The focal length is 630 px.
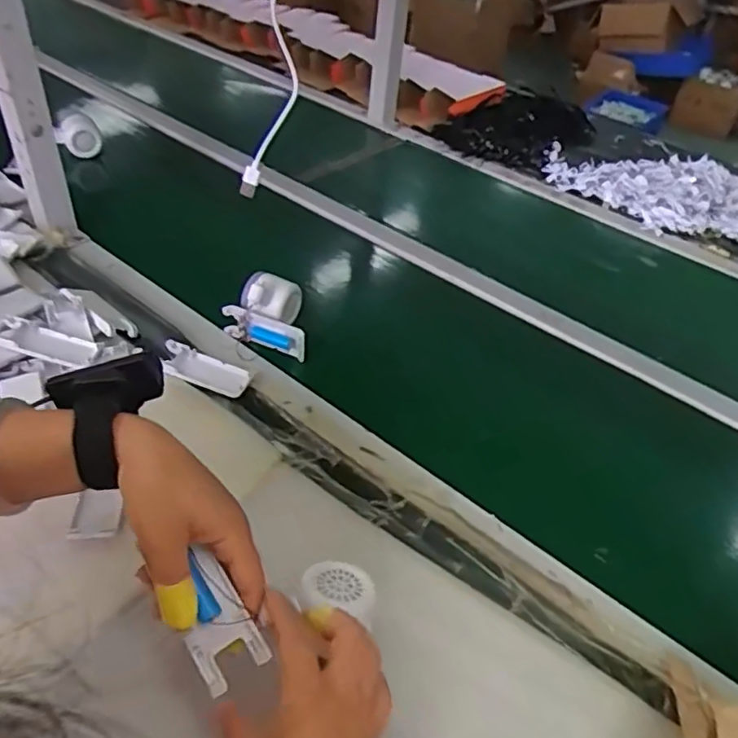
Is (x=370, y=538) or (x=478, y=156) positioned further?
(x=478, y=156)

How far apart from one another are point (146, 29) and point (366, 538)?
1.477 m

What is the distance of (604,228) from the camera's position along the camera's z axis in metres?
1.031

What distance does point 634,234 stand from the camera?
103.4cm

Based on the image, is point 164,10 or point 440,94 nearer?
point 440,94

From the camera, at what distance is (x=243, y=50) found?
145.7 centimetres

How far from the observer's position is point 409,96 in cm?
127.5

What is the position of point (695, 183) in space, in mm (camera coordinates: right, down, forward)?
(549, -312, 1062)

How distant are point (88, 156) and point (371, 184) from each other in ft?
1.649

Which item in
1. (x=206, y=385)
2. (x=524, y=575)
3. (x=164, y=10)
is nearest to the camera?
(x=524, y=575)

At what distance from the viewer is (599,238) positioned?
100.4 cm

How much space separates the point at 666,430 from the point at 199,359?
1.766 feet

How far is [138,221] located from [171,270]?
141 mm

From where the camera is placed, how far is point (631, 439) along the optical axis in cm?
73.4

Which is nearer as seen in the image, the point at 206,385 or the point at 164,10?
the point at 206,385

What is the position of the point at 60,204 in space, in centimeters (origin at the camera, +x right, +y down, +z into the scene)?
(-44.9, -24.0, 92.0)

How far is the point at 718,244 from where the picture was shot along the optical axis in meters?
1.027

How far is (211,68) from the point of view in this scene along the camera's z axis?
60.28 inches

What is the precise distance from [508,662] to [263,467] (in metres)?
0.266

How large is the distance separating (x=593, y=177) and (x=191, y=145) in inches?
27.96

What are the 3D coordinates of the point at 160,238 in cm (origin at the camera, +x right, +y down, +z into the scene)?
(-41.0, -25.7, 123.9)

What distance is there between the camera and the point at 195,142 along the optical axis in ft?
3.697

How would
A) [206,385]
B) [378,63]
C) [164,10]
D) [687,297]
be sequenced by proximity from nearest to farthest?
[206,385]
[687,297]
[378,63]
[164,10]
